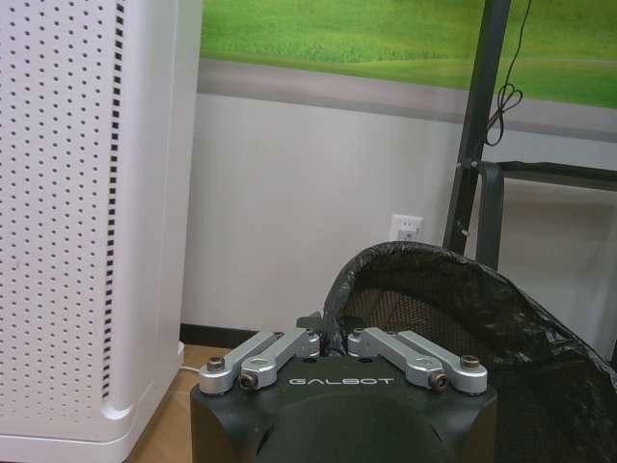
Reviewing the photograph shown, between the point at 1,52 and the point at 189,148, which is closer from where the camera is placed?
the point at 1,52

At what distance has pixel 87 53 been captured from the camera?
0.459 m

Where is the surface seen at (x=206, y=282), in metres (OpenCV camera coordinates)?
(-0.289, 0.127, 1.057)

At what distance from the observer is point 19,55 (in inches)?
18.05

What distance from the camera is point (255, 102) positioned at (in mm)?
978

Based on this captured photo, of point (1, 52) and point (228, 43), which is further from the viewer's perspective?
point (228, 43)

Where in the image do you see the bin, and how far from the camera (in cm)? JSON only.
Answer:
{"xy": [463, 329], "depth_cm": 28.9}

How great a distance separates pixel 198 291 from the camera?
41.79 inches

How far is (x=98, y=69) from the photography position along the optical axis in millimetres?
463

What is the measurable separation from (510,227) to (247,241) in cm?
72.5

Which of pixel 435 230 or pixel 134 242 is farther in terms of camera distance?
pixel 435 230

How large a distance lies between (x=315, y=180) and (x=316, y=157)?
0.061 metres

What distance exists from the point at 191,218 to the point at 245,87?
1.223ft

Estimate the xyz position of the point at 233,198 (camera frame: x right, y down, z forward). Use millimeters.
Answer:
(-206, -103, 1019)

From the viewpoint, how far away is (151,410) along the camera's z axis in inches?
26.42

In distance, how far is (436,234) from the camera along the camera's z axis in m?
1.043

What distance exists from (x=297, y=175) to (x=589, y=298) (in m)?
0.906

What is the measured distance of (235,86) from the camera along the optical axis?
97.1cm
